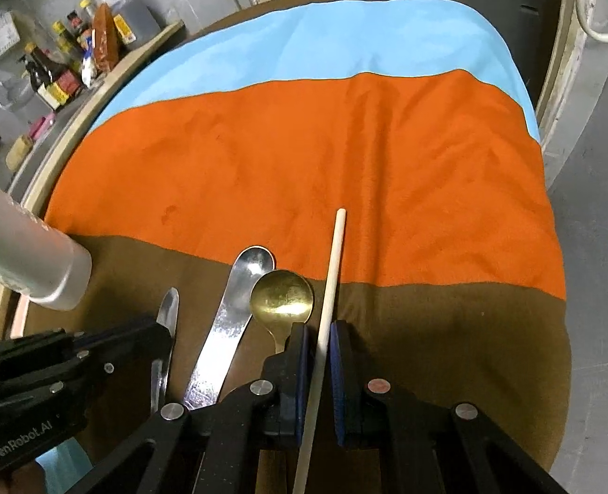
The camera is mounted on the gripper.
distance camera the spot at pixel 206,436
2.4 in

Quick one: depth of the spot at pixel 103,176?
9.2 in

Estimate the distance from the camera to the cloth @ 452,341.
4.2 in

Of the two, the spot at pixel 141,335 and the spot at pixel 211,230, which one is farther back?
The spot at pixel 211,230

